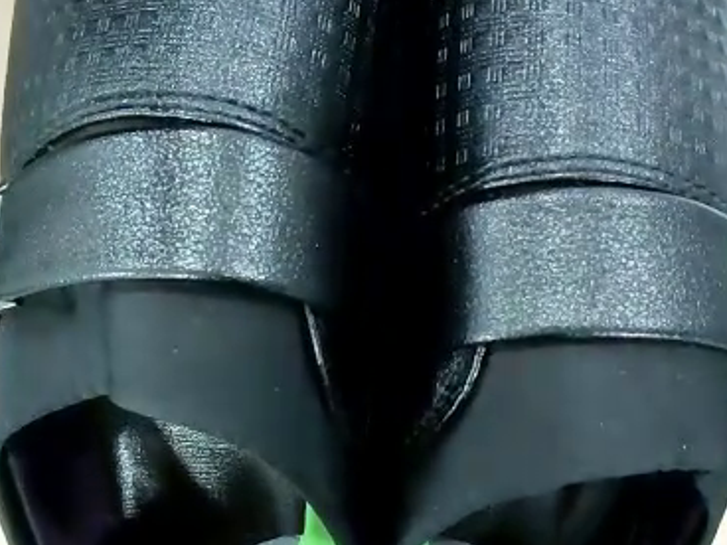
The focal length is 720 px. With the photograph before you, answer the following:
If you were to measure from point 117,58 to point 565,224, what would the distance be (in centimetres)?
7.8

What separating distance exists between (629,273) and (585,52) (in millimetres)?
37

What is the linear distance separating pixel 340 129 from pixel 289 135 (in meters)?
0.011

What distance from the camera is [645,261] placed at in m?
0.103

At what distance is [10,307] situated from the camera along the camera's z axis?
0.110 meters

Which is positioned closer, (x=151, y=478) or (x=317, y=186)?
(x=317, y=186)

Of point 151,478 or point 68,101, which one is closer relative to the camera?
point 68,101

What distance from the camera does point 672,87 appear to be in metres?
0.110

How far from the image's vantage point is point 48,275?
0.348 ft

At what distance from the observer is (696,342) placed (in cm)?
10.1

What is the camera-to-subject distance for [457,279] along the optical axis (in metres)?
0.112

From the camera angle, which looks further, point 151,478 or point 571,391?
point 151,478

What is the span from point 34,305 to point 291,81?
56mm

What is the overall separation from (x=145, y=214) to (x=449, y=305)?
0.049 metres

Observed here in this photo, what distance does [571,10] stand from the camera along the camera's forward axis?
111mm

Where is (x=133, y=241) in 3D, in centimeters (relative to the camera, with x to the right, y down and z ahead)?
(-3.5, -0.5, 10.4)

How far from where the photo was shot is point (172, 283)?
10.5 centimetres

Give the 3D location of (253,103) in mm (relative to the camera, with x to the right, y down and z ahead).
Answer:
(-18, -28, 113)

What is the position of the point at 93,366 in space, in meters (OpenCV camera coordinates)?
(-0.041, 0.014, 0.102)

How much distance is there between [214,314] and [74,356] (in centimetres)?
2.3

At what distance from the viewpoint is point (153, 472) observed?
0.138 metres
